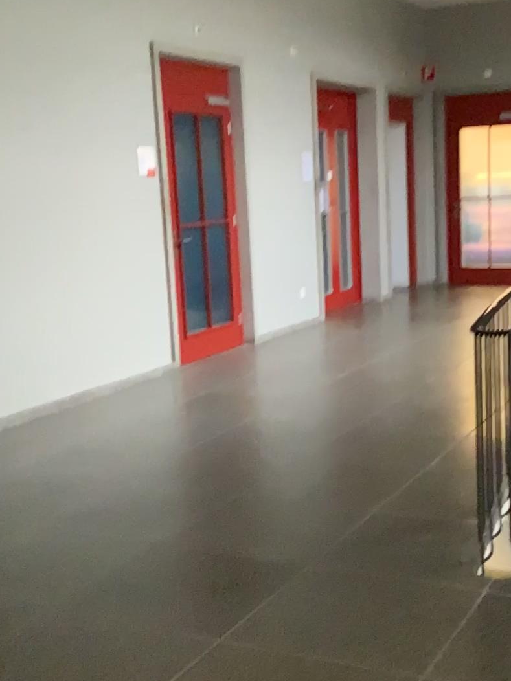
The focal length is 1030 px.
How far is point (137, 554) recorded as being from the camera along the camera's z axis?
4.12 m

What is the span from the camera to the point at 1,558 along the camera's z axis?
4.13 m

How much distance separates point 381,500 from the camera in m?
4.64

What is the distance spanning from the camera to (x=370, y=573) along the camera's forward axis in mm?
3775

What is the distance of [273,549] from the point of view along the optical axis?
13.4ft
